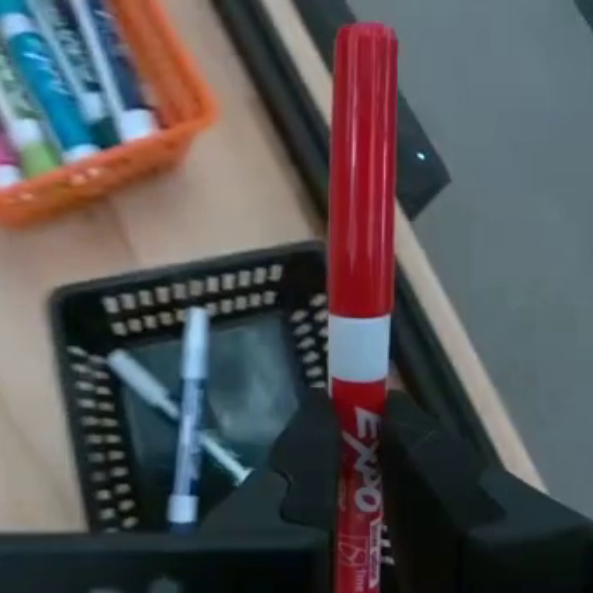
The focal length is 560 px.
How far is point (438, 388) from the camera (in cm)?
27.1
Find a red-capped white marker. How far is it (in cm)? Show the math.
Pixel: (363, 206)
Edge pixels: (329, 321), (389, 323)
Size in pixels = sqrt((389 - 329)^2 + (323 - 321)^2) = 60 px
Actual size: about 1.0 cm
Depth = focal length * actual size / size in pixels = 560 * 1.0 / 60 = 9.3 cm
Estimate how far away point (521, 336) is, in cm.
128.5
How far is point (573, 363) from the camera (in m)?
1.299
